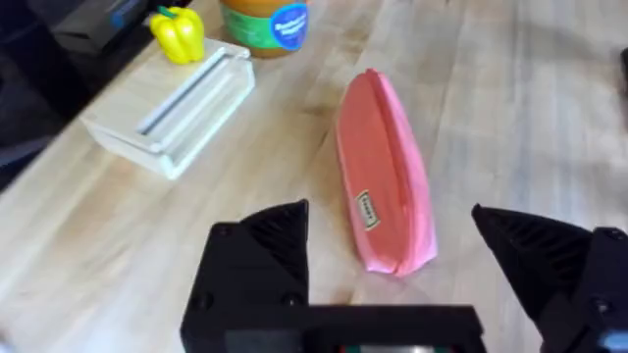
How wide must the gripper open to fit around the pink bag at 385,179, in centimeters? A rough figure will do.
8 cm
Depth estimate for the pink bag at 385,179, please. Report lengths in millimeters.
318 mm
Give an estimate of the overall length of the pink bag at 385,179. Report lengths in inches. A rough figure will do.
8 in
